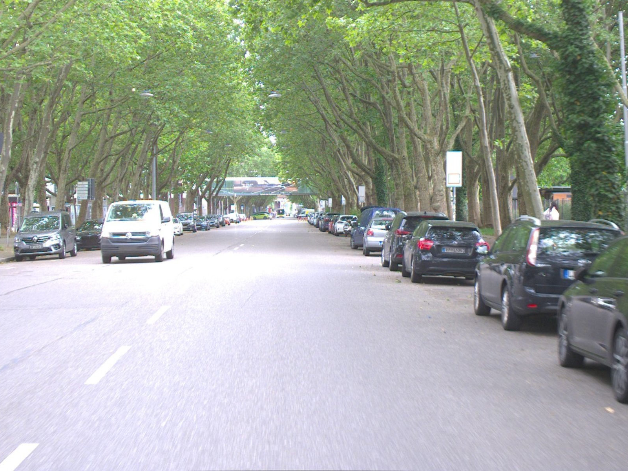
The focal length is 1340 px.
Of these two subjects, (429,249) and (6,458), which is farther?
(429,249)

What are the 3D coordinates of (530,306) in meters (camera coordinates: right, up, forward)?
(2.82, -0.93, 17.63)

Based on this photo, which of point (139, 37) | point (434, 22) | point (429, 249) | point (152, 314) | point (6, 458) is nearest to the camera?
point (6, 458)

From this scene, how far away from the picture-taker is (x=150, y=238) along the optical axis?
41517 mm

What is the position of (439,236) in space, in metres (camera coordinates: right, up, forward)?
(2.78, -0.02, 29.79)

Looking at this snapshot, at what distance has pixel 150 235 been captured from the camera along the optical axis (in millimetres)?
41462

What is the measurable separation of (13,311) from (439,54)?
108ft

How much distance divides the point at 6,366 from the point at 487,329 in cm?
731

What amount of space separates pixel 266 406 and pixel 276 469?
252 cm

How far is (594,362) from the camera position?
13.7 meters

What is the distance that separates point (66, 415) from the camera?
9.92m

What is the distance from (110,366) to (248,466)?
512 centimetres

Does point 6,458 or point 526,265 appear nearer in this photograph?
point 6,458

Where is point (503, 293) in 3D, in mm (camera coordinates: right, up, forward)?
(2707, -817, 19222)

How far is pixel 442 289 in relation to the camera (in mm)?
26804

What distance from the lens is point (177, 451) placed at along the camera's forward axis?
8.49m

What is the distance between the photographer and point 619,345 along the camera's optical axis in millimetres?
11747

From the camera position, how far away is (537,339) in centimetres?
1703

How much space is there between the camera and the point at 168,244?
41573mm

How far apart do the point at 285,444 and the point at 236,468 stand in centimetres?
83

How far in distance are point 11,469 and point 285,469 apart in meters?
1.61

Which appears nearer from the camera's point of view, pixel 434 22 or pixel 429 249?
pixel 429 249

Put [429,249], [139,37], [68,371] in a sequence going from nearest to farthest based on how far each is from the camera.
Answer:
[68,371]
[429,249]
[139,37]
